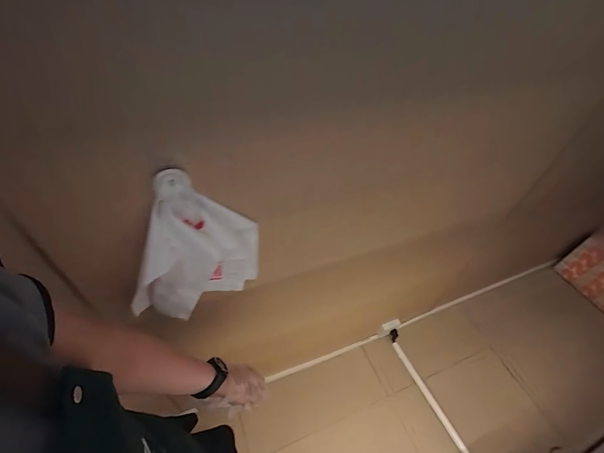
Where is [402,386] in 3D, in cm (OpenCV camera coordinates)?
(45.9, 73.1, 141.1)

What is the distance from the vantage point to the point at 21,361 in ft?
0.740

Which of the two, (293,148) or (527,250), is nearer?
(293,148)

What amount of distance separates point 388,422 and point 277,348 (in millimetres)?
640

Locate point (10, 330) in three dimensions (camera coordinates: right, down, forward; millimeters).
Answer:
(-212, 76, 225)

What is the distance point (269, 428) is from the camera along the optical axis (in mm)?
1256

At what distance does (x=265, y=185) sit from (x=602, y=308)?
7.071 ft

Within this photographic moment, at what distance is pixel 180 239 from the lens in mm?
475

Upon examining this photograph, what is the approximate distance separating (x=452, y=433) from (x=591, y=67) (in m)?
1.382

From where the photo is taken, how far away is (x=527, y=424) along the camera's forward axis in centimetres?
133.3

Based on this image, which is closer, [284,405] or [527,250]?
[284,405]

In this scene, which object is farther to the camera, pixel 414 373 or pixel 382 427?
pixel 414 373

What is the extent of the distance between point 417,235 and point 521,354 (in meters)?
1.268

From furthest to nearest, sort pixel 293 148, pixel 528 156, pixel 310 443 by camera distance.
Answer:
pixel 310 443 → pixel 528 156 → pixel 293 148

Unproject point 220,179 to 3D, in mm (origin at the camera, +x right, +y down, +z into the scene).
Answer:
(-126, -74, 482)

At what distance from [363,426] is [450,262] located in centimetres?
77.7

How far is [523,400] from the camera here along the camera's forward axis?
139.9 centimetres

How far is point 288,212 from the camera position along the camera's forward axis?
1.889 feet

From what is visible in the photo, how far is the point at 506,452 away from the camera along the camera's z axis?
4.170ft

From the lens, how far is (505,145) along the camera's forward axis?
0.872 metres

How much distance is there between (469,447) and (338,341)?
0.675 m

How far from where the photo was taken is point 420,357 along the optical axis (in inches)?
60.40

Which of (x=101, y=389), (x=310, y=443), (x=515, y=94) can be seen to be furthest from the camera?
(x=310, y=443)
